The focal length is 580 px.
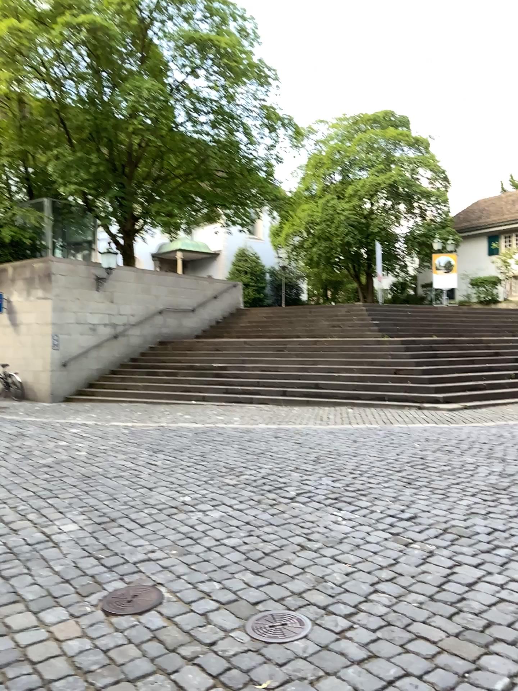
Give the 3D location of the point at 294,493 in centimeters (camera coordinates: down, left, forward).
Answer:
(124, -28, 474)

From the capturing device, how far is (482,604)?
108 inches

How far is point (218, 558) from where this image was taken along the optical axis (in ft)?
11.2

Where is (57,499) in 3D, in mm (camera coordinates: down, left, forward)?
(1257, 1641, 4645)

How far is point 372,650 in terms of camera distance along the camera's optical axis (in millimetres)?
2400

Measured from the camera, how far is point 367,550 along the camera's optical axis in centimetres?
348

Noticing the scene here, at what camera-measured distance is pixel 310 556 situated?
11.2ft

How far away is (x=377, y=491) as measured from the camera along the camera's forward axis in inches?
186

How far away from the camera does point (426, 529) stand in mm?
3812

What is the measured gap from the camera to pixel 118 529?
3.95m

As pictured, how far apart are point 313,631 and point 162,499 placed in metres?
2.30

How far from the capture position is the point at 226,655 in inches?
94.2

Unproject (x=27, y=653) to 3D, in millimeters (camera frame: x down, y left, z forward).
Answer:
(1323, 996, 2461)

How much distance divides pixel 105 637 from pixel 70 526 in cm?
158
